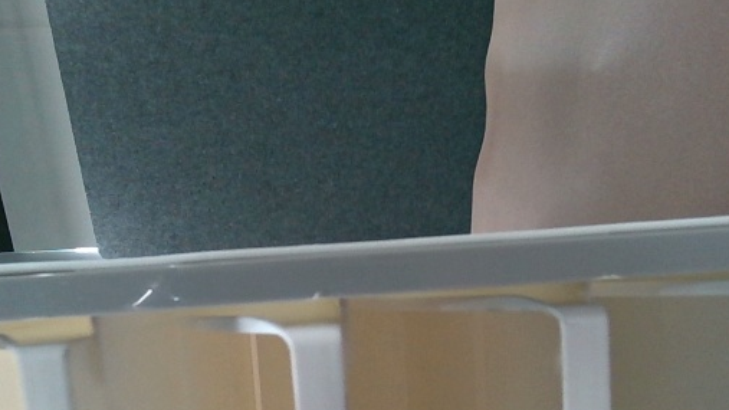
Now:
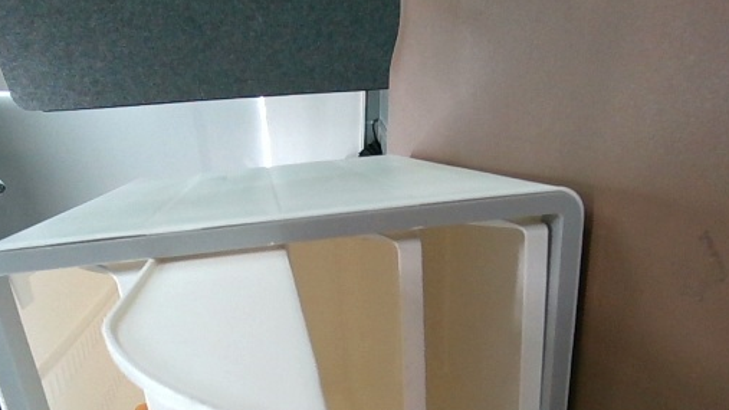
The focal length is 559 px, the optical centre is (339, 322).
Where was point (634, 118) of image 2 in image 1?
out of view
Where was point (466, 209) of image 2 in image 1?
[705, 243]
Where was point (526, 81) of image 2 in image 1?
[721, 103]
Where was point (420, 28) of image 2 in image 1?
[516, 118]
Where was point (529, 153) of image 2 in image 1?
out of view
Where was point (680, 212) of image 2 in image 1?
out of view
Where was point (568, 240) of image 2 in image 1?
out of view
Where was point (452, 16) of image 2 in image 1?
[565, 83]
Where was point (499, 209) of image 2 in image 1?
out of view
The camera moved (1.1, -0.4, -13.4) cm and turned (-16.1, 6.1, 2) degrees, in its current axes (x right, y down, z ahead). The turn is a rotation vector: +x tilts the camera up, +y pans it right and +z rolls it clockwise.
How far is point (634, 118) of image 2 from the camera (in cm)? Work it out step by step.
Same point in image 1: out of view, so can't triangulate
Depth ≈ 23.8 cm
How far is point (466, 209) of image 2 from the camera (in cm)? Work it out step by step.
Same point in image 1: (705, 243)
Lens distortion: small
Corrected for the turn = (705, 243) rotated by (16.1, -6.1, -2) degrees = (646, 70)
Disparity in x = 646 − 466 = 180 px
Pixels from centre = 646 − 339 = 307 px
Depth = (focal length × move right − pixels from centre × move ahead) ÷ disparity = (559 × 1.1 − 307 × (-13.4)) ÷ 180 = (614.9 − (-4113.8)) ÷ 180 = 4728.7 ÷ 180 = 26.3 cm
